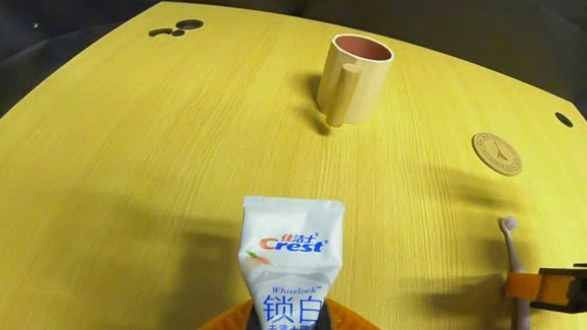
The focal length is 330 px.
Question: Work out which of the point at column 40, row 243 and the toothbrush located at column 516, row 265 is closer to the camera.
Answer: The point at column 40, row 243.

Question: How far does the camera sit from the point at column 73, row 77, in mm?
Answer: Estimated at 395 mm.

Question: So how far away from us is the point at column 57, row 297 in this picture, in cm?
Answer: The depth is 19.3 cm.

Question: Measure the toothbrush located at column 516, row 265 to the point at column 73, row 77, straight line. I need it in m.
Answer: ~0.645 m

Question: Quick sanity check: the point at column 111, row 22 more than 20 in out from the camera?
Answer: Yes

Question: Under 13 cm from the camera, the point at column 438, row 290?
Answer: No

